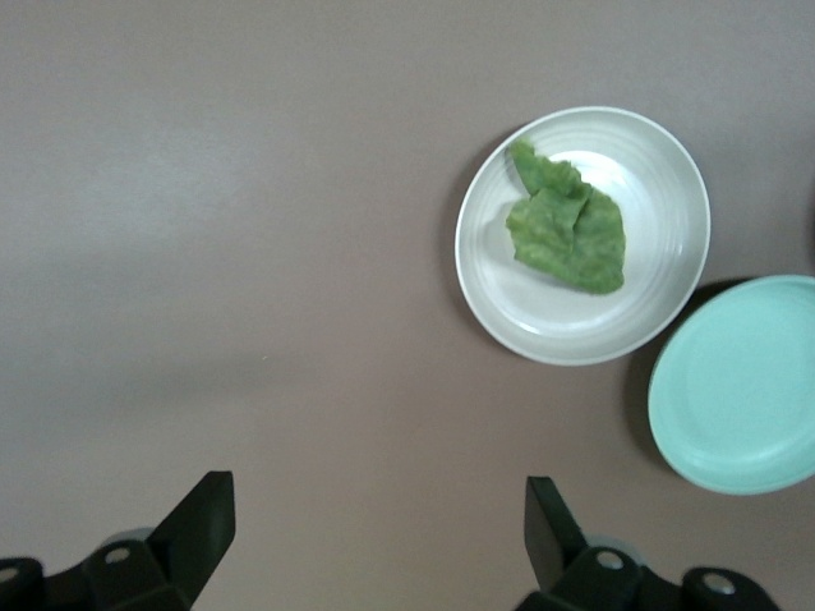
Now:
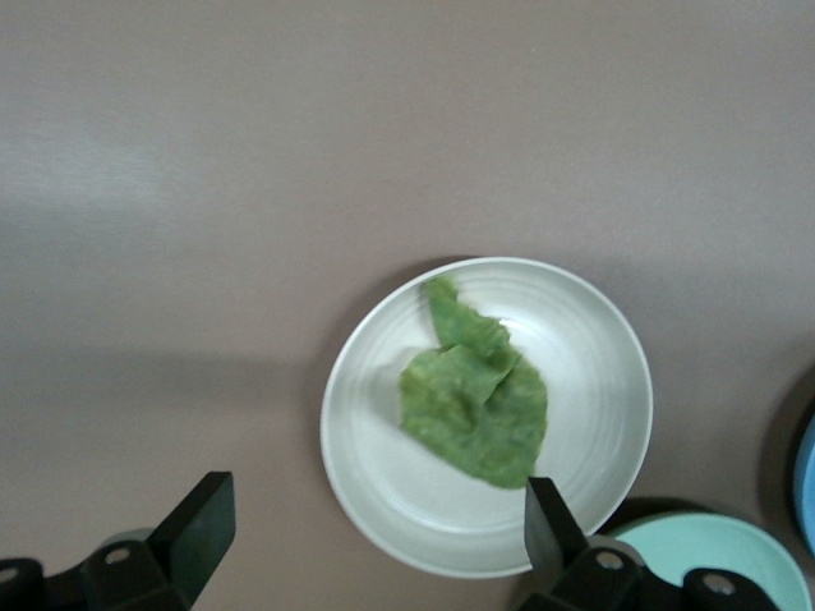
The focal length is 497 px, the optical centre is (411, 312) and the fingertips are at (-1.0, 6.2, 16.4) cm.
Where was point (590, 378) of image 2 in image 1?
[653, 193]
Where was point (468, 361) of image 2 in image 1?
[553, 198]
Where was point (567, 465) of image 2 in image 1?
[648, 267]
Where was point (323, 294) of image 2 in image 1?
[433, 180]
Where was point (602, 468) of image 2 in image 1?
[676, 262]
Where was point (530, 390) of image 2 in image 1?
[606, 212]
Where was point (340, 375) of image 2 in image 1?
[461, 234]
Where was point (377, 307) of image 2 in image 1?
[476, 176]
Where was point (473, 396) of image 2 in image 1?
[563, 224]
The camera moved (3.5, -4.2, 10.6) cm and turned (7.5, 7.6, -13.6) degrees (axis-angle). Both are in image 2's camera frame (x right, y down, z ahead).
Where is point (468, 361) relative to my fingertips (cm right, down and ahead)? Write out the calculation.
Match in image 1: (553, 198)
Lens distortion: small
With the camera's turn undone = (553, 198) rotated by (-7.5, -7.6, 13.6) degrees = (497, 294)
Disparity in y = 294 − 361 = -67 px
Pixels from centre = 294 − 312 = -18 px
Depth = (focal length × move down − pixels from centre × move ahead) / disparity = (497 × (-4.2) − (-18) × 10.6) / (-67) = (-2087.4 − (-190.8)) / (-67) = -1896.6 / (-67) = 28.3 cm
Right of the camera = (x − centre x) × depth / focal length = (468 − 411) × 28.3 / 497 = 3.2 cm
Down from the camera = (y − centre y) × depth / focal length = (361 − 312) × 28.3 / 497 = 2.8 cm
From the fingertips = (right, down, depth) − fingertips = (3.2, 2.8, 28.3) − (-1.0, 6.2, 16.4) = (4.2, -3.4, 11.9) cm
Would the fingertips close on that exact spot? no
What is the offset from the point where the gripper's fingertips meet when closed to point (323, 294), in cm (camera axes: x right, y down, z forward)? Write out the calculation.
Match in image 1: (433, 180)
Lens distortion: small
With the camera's turn undone = (433, 180) rotated by (-7.5, -7.6, 13.6) degrees = (390, 248)
Disparity in x = 390 − 323 = 67 px
Pixels from centre = 390 − 411 = -21 px
Depth = (focal length × move right − pixels from centre × move ahead) / disparity = (497 × 3.5 − (-21) × 10.6) / 67 = (1739.5 − (-222.6)) / 67 = 1962.1 / 67 = 29.3 cm
Right of the camera = (x − centre x) × depth / focal length = (323 − 411) × 29.3 / 497 = -5.2 cm
Down from the camera = (y − centre y) × depth / focal length = (294 − 312) × 29.3 / 497 = -1.1 cm
From the fingertips = (right, down, depth) − fingertips = (-5.2, -1.1, 29.3) − (-1.0, 6.2, 16.4) = (-4.2, -7.3, 12.9) cm
Would the fingertips close on that exact spot? no
